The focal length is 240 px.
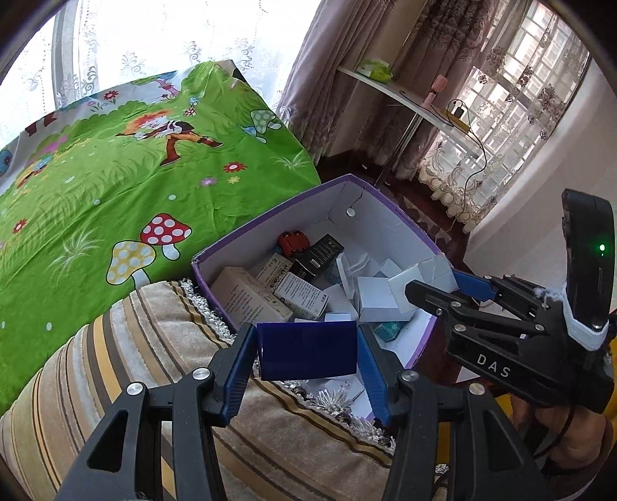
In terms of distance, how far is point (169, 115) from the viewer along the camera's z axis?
15.09 inches

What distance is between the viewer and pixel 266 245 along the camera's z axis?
346 mm

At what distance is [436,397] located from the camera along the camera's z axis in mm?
61

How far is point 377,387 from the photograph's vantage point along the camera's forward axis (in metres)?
0.08

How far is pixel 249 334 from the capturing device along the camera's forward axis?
0.11 meters

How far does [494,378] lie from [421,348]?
172mm

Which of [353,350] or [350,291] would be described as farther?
[350,291]

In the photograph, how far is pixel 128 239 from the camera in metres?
0.22

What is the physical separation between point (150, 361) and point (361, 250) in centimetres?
40.4

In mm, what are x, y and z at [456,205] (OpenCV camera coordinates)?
(1042, -418, 1359)

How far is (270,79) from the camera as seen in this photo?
81.4 centimetres

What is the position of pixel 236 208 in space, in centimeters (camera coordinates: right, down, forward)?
(-8.5, -7.3, 28.3)

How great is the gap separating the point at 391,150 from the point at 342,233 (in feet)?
4.24

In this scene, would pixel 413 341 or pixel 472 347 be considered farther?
pixel 413 341

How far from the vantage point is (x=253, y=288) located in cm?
27.7

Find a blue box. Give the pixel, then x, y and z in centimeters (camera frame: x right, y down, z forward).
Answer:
(307, 350), at (0.2, 4.0, 11.0)

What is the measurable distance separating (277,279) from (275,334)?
231mm

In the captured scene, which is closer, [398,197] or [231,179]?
[231,179]

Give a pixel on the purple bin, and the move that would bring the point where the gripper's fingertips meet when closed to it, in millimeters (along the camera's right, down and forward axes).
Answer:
[269,215], offset (-43, -98, 160)
